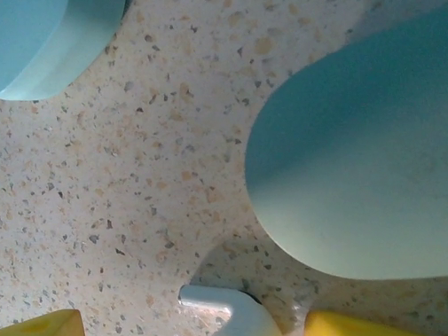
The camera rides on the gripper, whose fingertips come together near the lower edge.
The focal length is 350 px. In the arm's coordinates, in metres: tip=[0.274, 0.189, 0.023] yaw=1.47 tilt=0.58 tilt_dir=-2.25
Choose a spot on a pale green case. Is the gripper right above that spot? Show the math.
Pale green case: pixel (365, 160)
Spot straight below the gripper: (209, 312)
Gap right in the picture ≈ 0.039 m
Gap up in the picture ≈ 0.046 m
Picture right, in the arm's axes = (cos(yaw), sin(yaw)) = (cos(1.47), sin(1.47)) = (0.101, 0.995)
Picture up, in the arm's axes = (-sin(yaw), cos(yaw)) = (-0.995, 0.101)
Move = gap right × picture right + gap up × picture up = 0.039 × (0.101, 0.995) + 0.046 × (-0.995, 0.101) = (-0.042, 0.043) m
Goal = tip + move = (0.274, 0.189) + (-0.042, 0.043) = (0.232, 0.232) m
Length of the move = √((-0.042)² + 0.043²) = 0.060 m
Lined up (within 0.02 m)? 0.060 ≥ 0.02, so no
